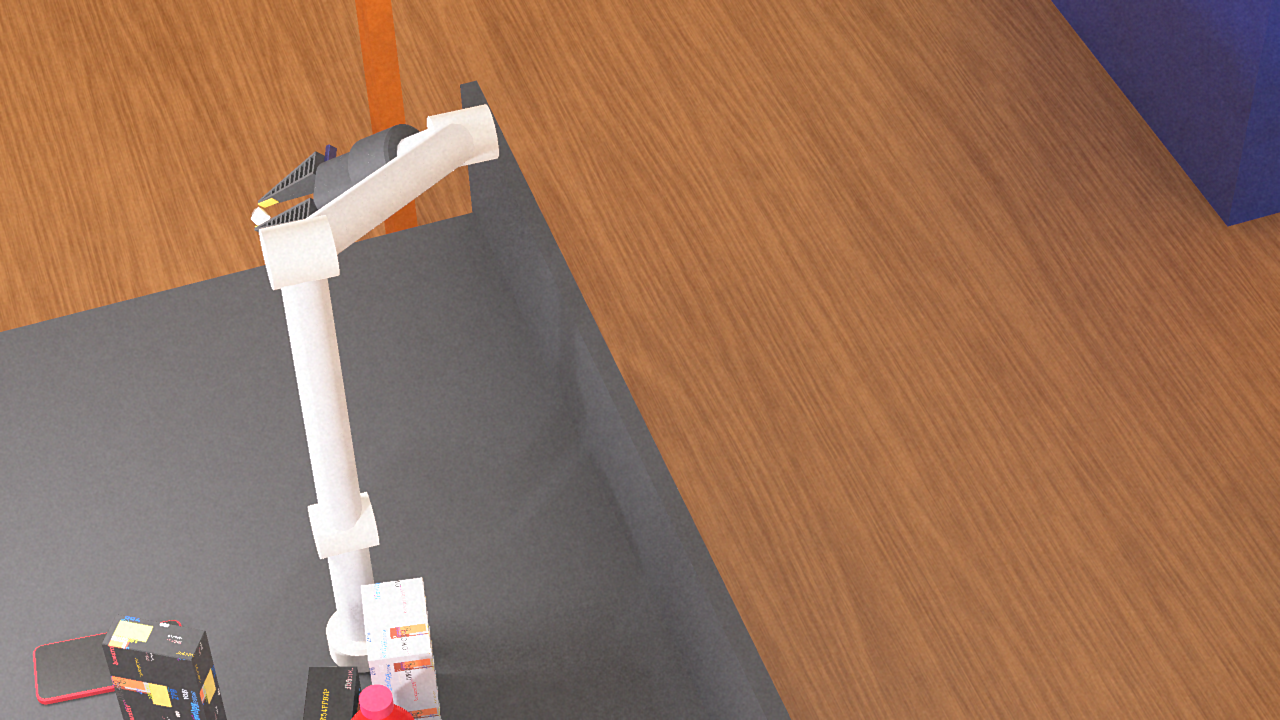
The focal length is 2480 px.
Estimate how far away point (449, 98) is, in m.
4.027
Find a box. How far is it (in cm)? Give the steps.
Pixel: (401, 645)
Endpoints: (368, 656), (431, 648)
Apparent size = √((431 - 368)² + (656 - 648)²) = 64 px
Actual size ≈ 5.8 cm
Depth = focal length × actual size / apparent size = 2480 × 5.8 / 64 = 224.8 cm
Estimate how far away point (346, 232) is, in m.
2.113
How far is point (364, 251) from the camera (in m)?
2.894
